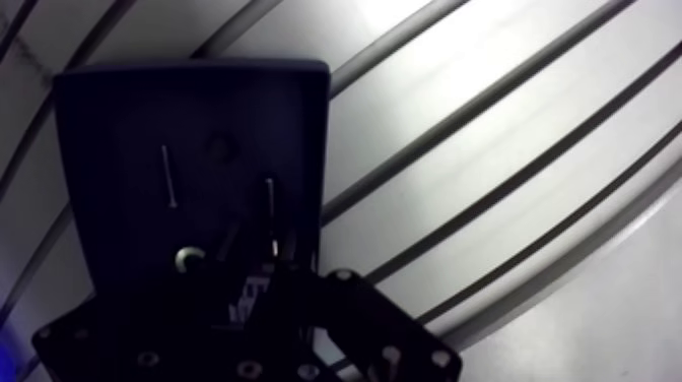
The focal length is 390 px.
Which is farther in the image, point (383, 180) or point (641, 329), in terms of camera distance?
point (641, 329)

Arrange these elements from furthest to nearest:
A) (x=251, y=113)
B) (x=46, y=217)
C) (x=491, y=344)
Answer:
1. (x=491, y=344)
2. (x=46, y=217)
3. (x=251, y=113)

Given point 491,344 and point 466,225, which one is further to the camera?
point 491,344

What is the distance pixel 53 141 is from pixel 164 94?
83mm

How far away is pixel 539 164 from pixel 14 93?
305 millimetres

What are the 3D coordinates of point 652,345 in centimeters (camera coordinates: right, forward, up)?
(30.0, 26.1, -13.8)

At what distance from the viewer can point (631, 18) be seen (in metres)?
0.15

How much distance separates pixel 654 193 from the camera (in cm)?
19.8

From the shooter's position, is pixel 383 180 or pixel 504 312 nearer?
pixel 383 180

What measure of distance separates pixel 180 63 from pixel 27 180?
14.2 cm

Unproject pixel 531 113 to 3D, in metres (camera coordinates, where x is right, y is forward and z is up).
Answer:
(0.101, 0.180, 0.046)

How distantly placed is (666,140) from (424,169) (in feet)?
0.59

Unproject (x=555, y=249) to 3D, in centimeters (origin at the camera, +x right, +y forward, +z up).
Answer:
(14.1, 22.1, -3.1)

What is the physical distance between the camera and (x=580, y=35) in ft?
0.54

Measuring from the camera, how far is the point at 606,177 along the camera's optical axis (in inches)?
7.77

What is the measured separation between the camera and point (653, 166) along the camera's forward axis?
196 millimetres

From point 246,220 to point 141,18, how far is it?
115mm

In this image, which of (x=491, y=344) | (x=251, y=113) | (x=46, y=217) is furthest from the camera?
(x=491, y=344)

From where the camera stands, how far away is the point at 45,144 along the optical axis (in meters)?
0.18

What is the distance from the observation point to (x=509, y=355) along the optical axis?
0.24m

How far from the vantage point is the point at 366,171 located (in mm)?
192

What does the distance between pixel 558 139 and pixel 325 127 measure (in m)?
0.13

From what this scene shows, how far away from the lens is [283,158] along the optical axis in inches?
7.09
